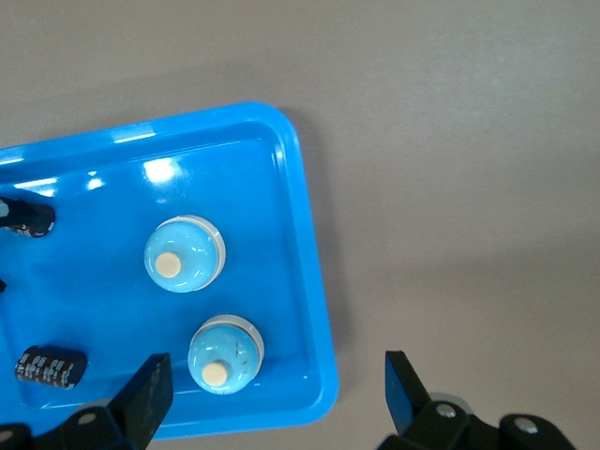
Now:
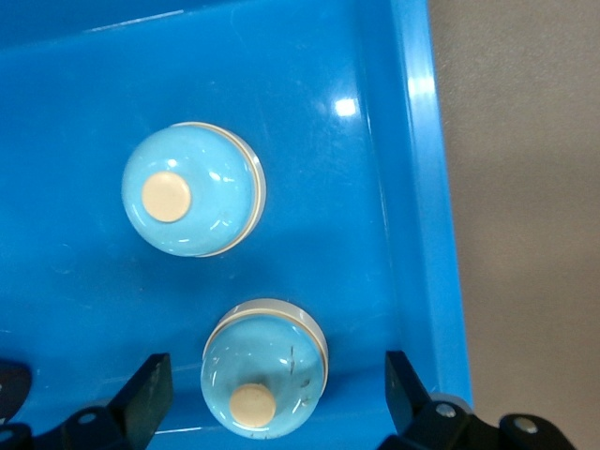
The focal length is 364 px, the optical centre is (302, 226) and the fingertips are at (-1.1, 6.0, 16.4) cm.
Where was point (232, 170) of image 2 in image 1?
[203, 244]
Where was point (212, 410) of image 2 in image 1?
[194, 378]
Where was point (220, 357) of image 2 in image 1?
[198, 348]
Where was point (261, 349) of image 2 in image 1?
[220, 344]
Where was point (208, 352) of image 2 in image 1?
[192, 345]
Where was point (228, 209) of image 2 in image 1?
[202, 265]
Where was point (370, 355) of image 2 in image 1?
[287, 345]
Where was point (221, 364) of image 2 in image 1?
[199, 352]
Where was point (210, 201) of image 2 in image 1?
[191, 263]
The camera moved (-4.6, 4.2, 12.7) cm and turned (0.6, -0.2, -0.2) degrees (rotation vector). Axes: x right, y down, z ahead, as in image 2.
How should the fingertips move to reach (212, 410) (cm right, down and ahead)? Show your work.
In image 1: (194, 378)
Lens distortion: small
With the camera's turn undone = (194, 378) rotated by (-0.6, 0.2, 0.2) degrees = (194, 382)
Parallax in y = 382 − 410 = -28 px
Pixels from centre = 382 − 226 = 156 px
Depth = (focal length × move down − pixels from centre × move ahead) / parallax = (364 × 4.2 − 156 × 12.7) / (-28) = (1528.8 − 1981.2) / (-28) = -452.4 / (-28) = 16.2 cm
Right of the camera = (x − centre x) × depth / focal length = (212 − 302) × 16.2 / 364 = -4.0 cm
Down from the camera = (y − centre y) × depth / focal length = (410 − 226) × 16.2 / 364 = 8.2 cm
Offset = (right, down, depth) − fingertips = (-4.0, 8.2, 16.2) − (-1.1, 6.0, 16.4) = (-2.9, 2.2, -0.2) cm
Between the fingers? no
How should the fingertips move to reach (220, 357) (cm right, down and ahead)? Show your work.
In image 1: (198, 348)
Lens distortion: small
With the camera's turn undone = (198, 348) rotated by (-0.6, 0.2, 0.2) degrees = (199, 352)
Parallax in x = 199 − 220 = -21 px
Pixels from centre = 199 − 302 = -103 px
Depth = (focal length × move right − pixels from centre × move ahead) / parallax = (364 × (-4.6) − (-103) × 12.7) / (-21) = (-1674.4 − (-1308.1)) / (-21) = -366.3 / (-21) = 17.4 cm
Right of the camera = (x − centre x) × depth / focal length = (220 − 302) × 17.4 / 364 = -3.9 cm
Down from the camera = (y − centre y) × depth / focal length = (357 − 226) × 17.4 / 364 = 6.3 cm
Offset = (right, down, depth) − fingertips = (-3.9, 6.3, 17.4) − (-1.1, 6.0, 16.4) = (-2.8, 0.3, 1.0) cm
Between the fingers? maybe
